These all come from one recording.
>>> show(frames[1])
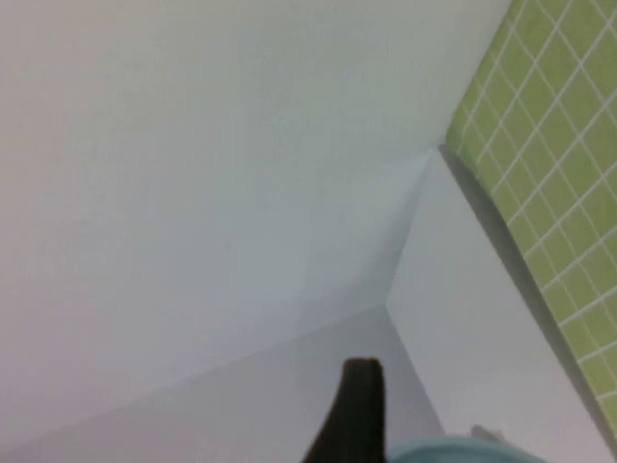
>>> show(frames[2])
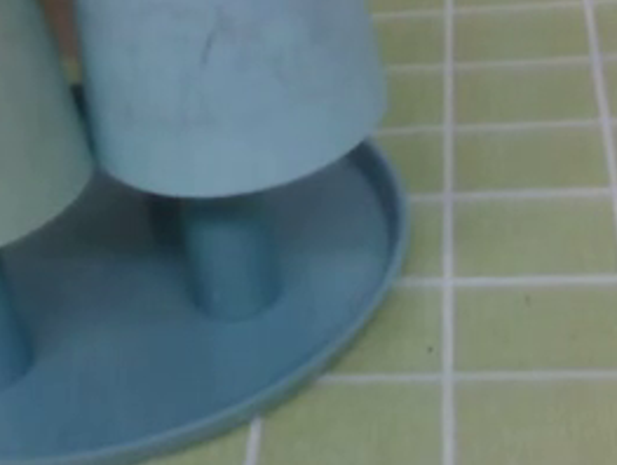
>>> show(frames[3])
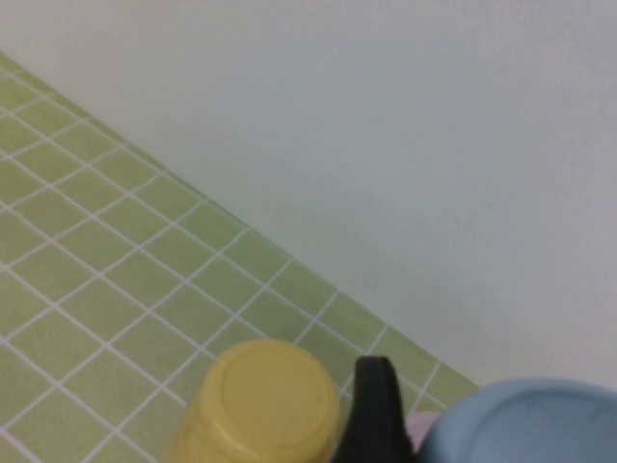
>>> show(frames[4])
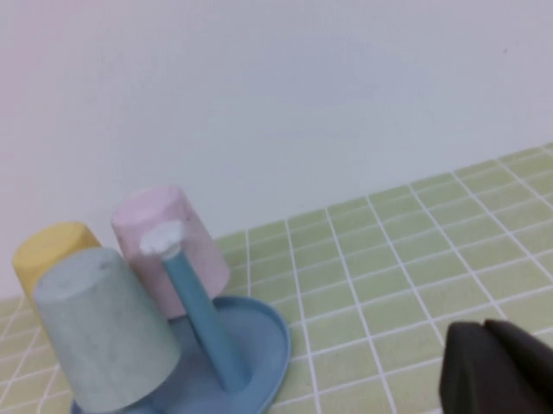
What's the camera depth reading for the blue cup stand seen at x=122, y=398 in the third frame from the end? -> 15 inches
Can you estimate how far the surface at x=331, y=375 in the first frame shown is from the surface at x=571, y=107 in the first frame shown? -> 22 inches
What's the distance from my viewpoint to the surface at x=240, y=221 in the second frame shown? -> 15 inches
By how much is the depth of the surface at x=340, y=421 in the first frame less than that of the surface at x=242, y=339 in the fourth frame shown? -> 14 inches
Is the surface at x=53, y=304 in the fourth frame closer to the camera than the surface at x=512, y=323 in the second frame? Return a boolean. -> True
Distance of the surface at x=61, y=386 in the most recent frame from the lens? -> 19 inches
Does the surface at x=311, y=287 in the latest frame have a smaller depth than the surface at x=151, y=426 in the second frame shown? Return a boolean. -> False
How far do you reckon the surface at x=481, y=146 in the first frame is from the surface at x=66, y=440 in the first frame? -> 25 inches
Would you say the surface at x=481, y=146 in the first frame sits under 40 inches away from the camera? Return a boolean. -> True
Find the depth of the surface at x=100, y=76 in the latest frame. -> 21 inches
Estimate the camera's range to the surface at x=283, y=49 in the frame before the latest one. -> 16 inches
